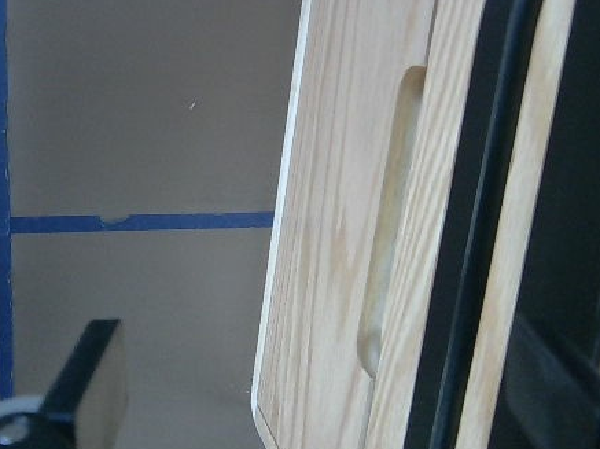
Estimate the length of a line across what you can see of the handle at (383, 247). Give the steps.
Real span ≈ 12.5 cm
Edge pixels: (364, 368), (414, 66)
Apparent span = √((414 − 364)² + (368 − 66)²) = 306 px
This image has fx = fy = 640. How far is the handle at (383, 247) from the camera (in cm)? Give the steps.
Distance = focal length × real span ÷ apparent span = 640 × 12.5 ÷ 306 = 26.1 cm
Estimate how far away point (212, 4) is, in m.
0.37
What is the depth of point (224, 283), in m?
0.40
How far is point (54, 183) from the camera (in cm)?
36.3
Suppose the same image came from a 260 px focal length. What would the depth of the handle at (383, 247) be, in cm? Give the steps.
Distance = focal length × real span ÷ apparent span = 260 × 12.5 ÷ 306 = 10.6 cm
